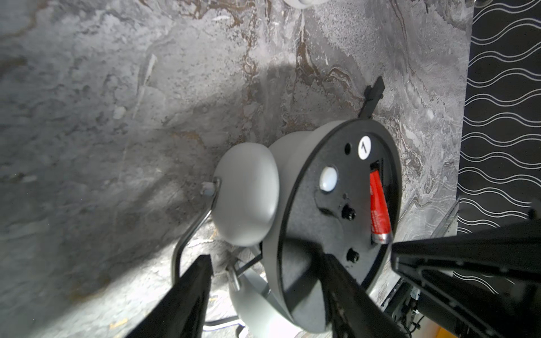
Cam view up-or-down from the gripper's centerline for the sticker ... up
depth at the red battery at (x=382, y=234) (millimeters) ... 119
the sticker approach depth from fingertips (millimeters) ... 38
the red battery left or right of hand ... right
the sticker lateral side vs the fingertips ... right
